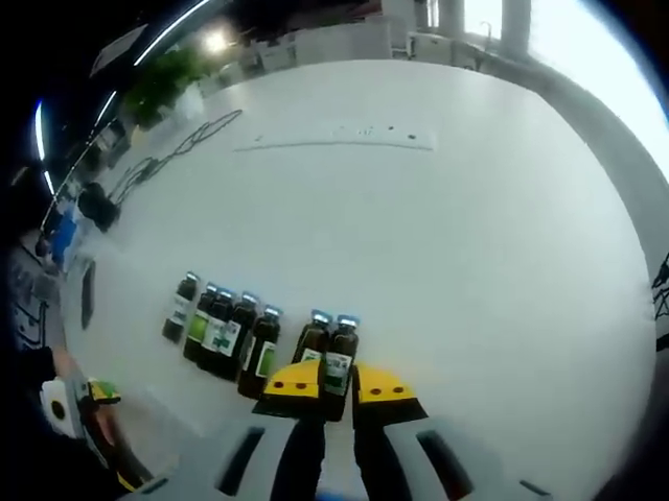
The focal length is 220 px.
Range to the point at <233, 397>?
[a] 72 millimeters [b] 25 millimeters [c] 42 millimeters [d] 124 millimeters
d

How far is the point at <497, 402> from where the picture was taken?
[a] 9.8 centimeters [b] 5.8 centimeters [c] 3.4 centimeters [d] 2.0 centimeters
a

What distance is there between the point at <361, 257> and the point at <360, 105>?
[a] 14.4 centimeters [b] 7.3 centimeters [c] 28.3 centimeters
c

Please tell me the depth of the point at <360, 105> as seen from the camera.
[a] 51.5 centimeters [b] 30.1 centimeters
b

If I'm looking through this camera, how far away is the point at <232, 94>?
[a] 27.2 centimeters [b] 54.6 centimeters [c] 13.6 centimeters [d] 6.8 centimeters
b

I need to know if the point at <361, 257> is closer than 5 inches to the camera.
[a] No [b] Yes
a

